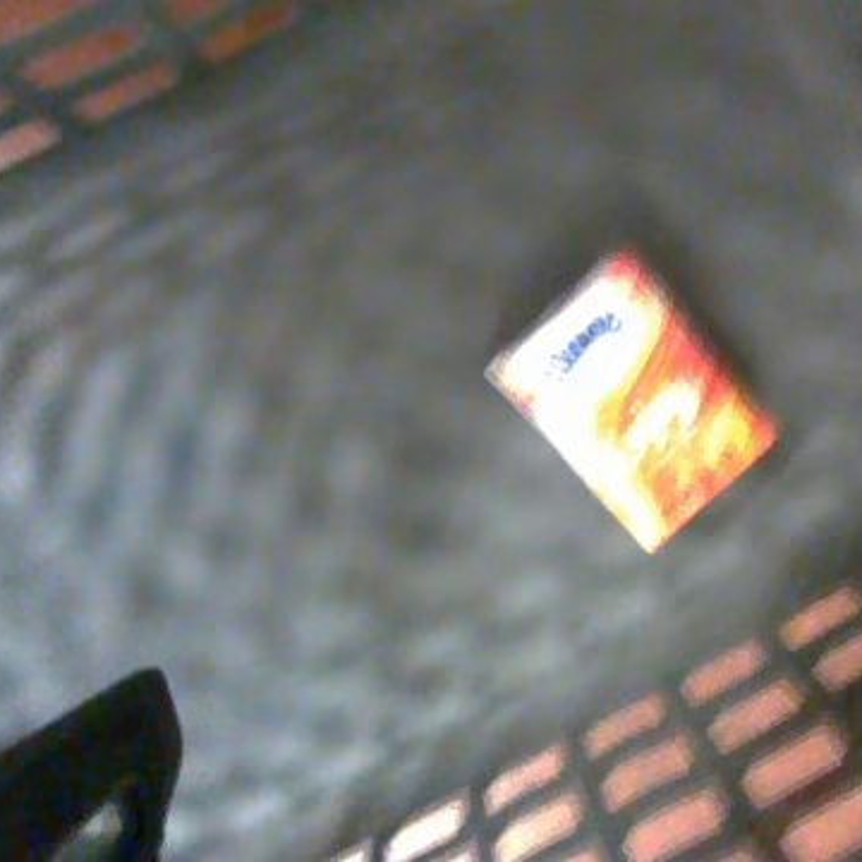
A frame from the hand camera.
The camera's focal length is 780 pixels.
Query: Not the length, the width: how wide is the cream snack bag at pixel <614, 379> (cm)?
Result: 5.3 cm
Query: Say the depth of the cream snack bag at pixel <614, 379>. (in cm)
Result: 22.5 cm
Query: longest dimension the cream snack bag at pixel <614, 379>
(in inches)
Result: 2.9 in
